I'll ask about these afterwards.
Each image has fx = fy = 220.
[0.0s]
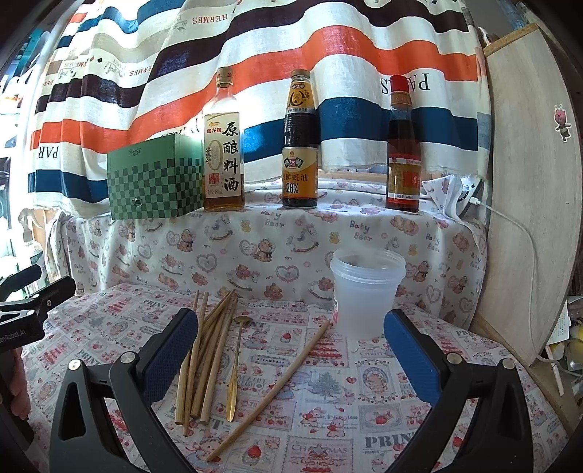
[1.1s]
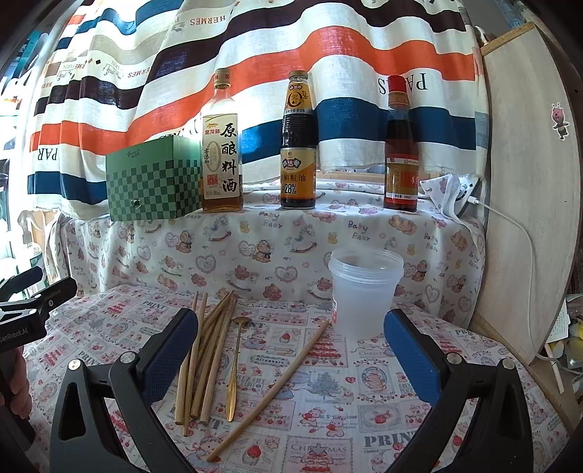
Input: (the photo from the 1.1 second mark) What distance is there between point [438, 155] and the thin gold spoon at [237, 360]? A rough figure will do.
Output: Roughly 42 centimetres
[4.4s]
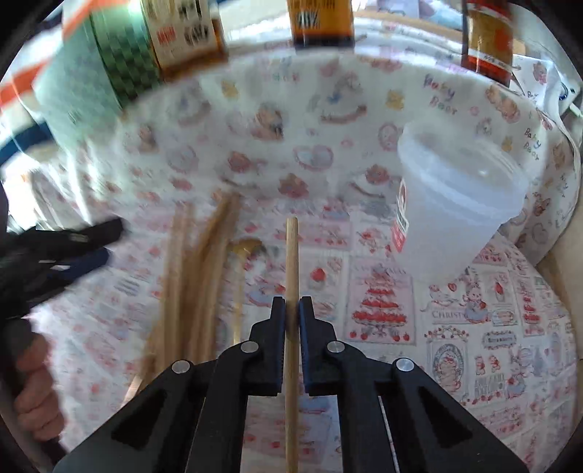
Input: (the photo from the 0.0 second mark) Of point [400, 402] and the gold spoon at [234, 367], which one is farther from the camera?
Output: The gold spoon at [234, 367]
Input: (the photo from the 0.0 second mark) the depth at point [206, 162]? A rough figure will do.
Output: Roughly 31 centimetres
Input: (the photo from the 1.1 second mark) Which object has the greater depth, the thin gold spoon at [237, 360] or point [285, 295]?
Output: Point [285, 295]
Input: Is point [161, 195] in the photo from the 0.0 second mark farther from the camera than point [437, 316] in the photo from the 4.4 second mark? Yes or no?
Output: Yes
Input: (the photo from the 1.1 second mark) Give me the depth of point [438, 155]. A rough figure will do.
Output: Roughly 29 centimetres
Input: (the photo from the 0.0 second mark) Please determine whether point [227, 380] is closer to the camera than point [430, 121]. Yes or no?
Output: Yes
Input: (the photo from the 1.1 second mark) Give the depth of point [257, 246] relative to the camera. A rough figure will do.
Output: Roughly 34 centimetres
